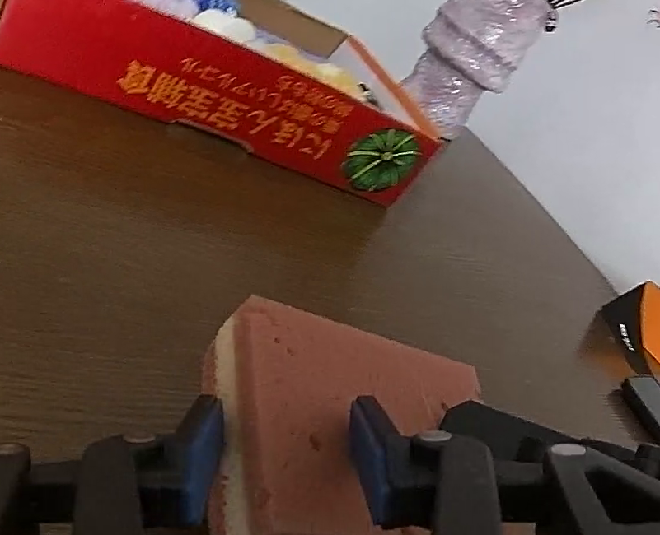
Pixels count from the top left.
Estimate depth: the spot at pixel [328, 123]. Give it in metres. 0.409 metres, roughly.
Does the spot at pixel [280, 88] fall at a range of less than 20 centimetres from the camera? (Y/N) N
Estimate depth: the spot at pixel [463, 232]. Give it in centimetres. 54.6 centimetres or so.
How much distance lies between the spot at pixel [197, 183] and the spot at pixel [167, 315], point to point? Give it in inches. Around 4.6 inches.
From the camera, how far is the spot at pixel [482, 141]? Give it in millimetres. 1005 millimetres or so.
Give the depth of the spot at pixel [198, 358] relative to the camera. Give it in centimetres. 23.9 centimetres.
